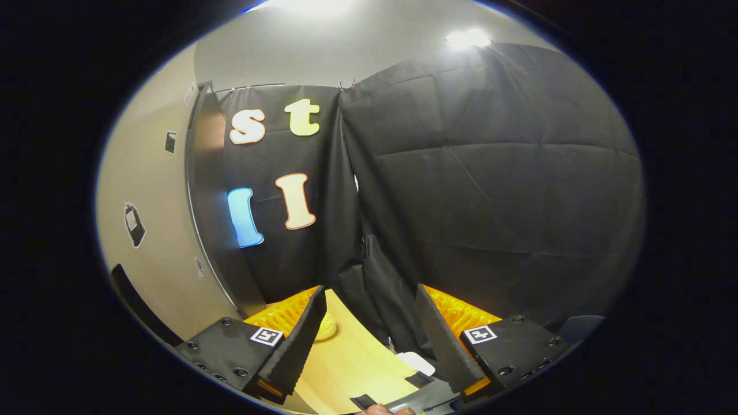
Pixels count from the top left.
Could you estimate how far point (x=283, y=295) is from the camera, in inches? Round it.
Approximately 32 inches
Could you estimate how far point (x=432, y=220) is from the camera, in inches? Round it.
Approximately 25 inches
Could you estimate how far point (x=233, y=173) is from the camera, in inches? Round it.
Approximately 25 inches
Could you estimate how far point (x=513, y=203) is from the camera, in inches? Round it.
Approximately 17 inches
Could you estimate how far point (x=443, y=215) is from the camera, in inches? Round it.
Approximately 24 inches
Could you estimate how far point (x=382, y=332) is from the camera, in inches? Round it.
Approximately 38 inches
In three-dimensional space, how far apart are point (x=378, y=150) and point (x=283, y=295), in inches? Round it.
Approximately 37 inches
